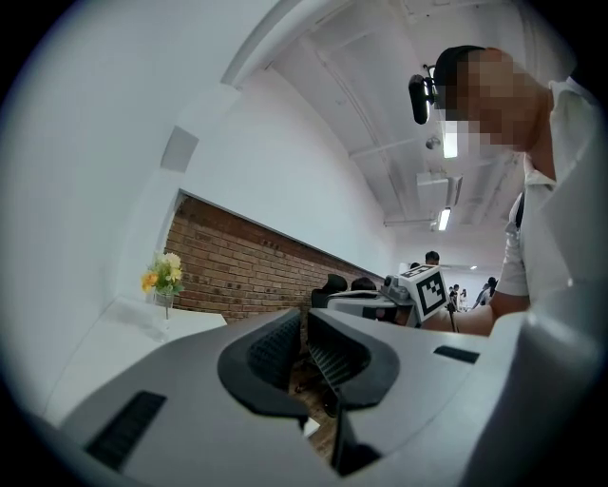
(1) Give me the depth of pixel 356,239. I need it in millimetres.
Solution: 2229
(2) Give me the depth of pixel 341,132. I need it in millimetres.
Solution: 1738
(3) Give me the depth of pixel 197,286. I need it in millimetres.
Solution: 837
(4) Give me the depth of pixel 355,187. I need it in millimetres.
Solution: 2211
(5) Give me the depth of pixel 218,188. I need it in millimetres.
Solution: 814
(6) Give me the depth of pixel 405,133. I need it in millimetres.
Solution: 1540
